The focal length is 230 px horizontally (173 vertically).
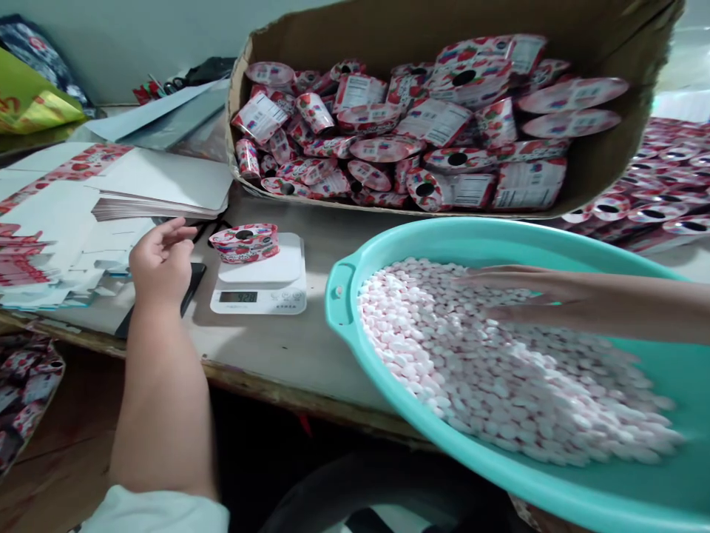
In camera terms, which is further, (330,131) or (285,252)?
(330,131)

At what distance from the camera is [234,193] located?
436 mm

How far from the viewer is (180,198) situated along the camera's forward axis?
31.6 cm

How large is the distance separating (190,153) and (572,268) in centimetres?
64.9

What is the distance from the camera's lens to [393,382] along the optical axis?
0.632 ft

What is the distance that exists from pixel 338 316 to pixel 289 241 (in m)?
0.205

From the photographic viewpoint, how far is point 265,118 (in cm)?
35.0

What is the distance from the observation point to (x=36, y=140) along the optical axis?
0.464m

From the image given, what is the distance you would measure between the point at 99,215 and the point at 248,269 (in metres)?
0.273

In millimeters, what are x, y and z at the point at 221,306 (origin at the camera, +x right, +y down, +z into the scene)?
(-175, 73, 280)

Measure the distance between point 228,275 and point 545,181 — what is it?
471mm

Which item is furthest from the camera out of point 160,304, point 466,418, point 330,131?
point 330,131

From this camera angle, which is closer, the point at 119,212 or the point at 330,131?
the point at 119,212

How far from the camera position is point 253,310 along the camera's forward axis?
287mm

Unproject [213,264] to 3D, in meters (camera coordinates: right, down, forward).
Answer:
(-0.234, -0.004, 0.345)

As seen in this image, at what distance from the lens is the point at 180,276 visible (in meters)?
0.210

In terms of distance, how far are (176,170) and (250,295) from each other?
1.118 feet

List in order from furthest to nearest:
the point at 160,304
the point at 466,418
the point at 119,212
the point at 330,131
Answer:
the point at 330,131
the point at 119,212
the point at 466,418
the point at 160,304

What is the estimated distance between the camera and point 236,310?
28.2cm

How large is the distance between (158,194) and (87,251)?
15.9cm

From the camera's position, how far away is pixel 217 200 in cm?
35.0

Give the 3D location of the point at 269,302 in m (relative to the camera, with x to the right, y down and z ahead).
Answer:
(-0.112, 0.066, 0.299)
